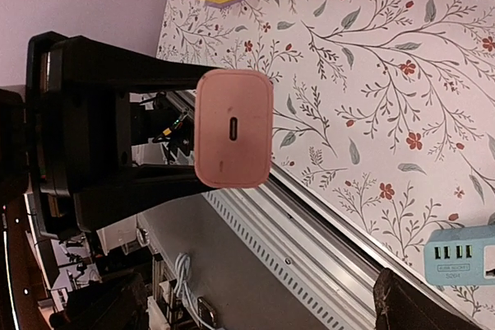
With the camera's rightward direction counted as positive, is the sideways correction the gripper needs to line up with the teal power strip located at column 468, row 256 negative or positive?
positive
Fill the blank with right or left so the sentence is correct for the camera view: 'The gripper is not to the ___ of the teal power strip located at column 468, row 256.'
right
